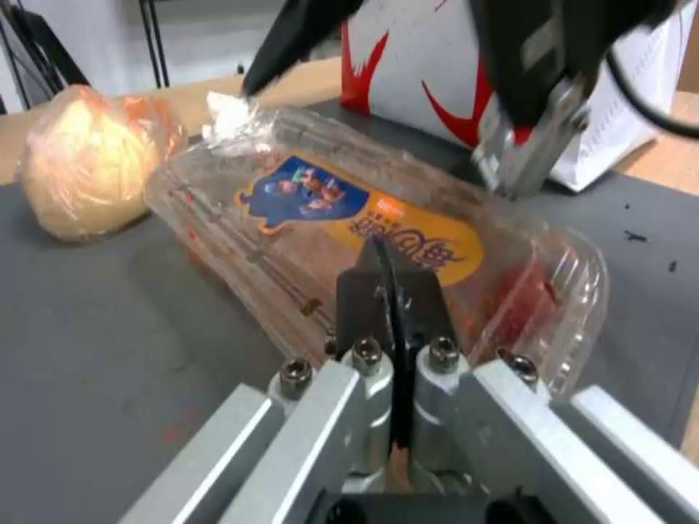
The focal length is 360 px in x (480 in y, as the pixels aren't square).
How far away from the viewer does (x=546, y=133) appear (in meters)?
0.13

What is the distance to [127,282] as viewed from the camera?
187 mm

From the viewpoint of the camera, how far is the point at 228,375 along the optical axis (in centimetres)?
14.4

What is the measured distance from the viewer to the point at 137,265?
197 mm

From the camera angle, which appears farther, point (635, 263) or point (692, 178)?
point (692, 178)

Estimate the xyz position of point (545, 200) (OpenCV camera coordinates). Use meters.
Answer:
(0.135, -0.033, 0.243)

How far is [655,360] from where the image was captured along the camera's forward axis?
0.14m

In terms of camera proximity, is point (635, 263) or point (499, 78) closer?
point (499, 78)

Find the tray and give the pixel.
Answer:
[378, 218]

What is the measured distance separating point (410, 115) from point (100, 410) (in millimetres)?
302

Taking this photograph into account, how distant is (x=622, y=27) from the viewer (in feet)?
0.38

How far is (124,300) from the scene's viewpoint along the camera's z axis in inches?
6.94

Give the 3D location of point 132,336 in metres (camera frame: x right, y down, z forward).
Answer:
(-0.098, 0.025, 0.159)

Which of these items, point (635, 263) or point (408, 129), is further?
point (408, 129)

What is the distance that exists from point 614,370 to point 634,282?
0.195 feet

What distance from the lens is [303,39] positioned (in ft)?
0.39

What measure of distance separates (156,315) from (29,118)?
0.41 meters

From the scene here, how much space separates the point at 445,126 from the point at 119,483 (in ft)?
0.97
